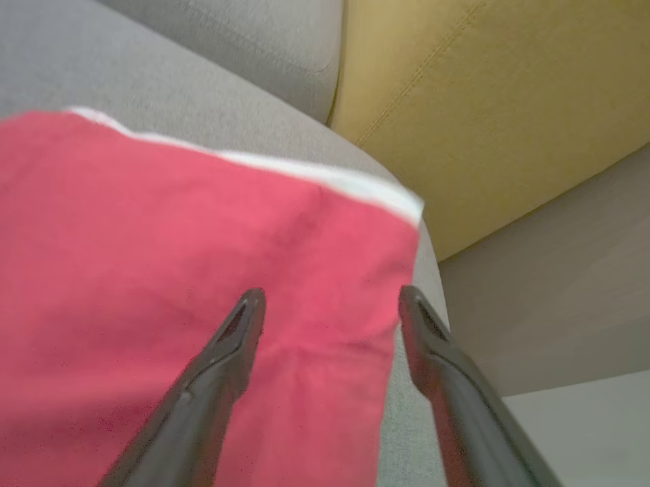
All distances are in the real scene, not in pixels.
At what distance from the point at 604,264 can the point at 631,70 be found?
209 mm

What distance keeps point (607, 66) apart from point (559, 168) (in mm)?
121

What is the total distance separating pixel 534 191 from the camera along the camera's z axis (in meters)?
0.436

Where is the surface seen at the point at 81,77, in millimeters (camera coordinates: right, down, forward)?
(-131, -90, 183)

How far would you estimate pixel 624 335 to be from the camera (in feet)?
1.241

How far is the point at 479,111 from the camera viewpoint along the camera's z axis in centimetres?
35.5

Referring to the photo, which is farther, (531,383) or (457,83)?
(531,383)

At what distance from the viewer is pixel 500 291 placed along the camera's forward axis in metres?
0.487

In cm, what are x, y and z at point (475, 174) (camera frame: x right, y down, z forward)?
(18.6, -8.4, 41.8)

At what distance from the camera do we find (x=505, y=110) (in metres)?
0.351

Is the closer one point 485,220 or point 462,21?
point 462,21

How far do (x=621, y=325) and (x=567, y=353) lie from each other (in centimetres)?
9.3

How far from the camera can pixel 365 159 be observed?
1.113 ft

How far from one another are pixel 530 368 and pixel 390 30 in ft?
1.637

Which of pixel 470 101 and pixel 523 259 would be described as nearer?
pixel 470 101

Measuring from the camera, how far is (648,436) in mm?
463

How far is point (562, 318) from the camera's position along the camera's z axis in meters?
0.406

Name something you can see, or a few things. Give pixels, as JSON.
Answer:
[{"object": "folded garment", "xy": [130, 270]}]
